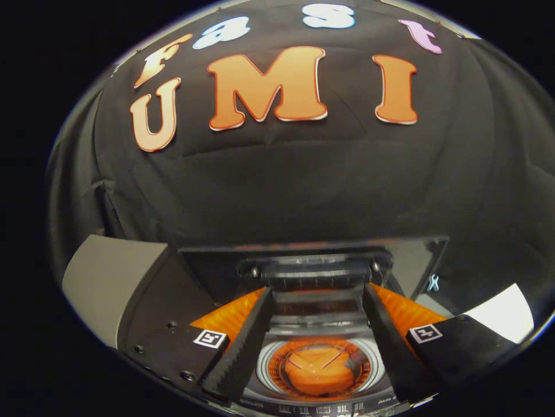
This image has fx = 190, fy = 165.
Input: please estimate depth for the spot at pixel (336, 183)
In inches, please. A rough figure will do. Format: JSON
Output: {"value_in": 23}
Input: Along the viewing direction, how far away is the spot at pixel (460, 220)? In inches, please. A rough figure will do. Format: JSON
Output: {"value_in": 23}
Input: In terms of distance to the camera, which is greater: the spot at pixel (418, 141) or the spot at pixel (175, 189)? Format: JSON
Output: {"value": "spot at pixel (175, 189)"}
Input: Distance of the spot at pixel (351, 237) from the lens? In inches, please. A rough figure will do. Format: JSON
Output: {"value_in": 27}
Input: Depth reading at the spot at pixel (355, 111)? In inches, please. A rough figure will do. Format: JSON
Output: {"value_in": 18}
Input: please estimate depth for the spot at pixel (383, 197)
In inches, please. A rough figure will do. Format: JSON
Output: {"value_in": 23}
